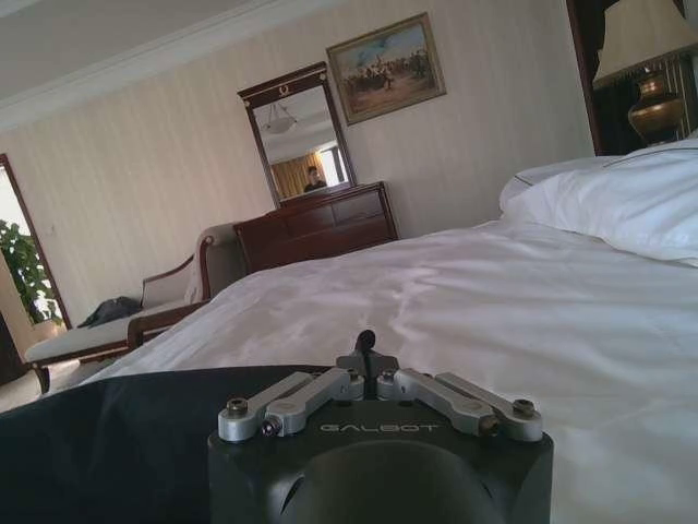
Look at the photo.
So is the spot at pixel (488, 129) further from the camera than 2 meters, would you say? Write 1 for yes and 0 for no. 1
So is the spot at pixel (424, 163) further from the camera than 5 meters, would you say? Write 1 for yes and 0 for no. 0
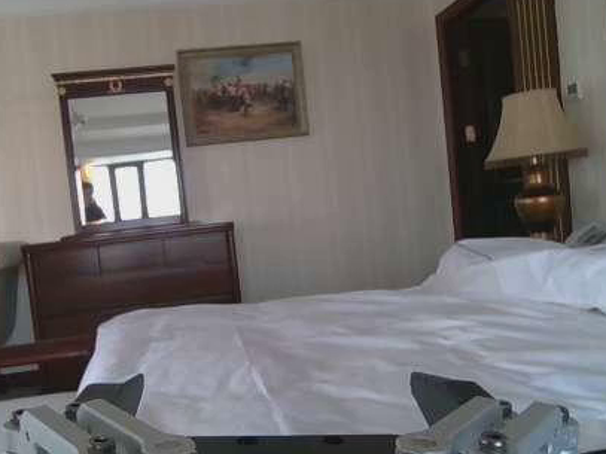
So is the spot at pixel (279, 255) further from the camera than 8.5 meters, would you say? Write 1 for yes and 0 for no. 0
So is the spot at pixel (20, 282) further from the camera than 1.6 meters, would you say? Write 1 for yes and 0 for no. 1
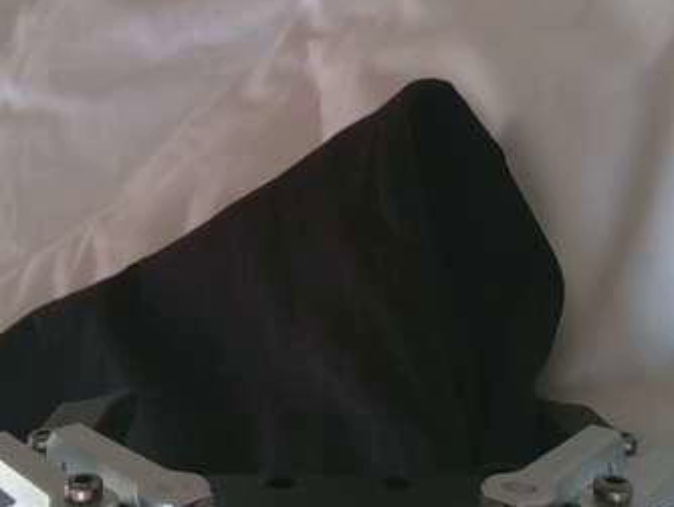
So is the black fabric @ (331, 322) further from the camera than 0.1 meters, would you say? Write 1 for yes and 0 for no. 1
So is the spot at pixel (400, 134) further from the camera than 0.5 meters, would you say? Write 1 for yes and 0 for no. 0
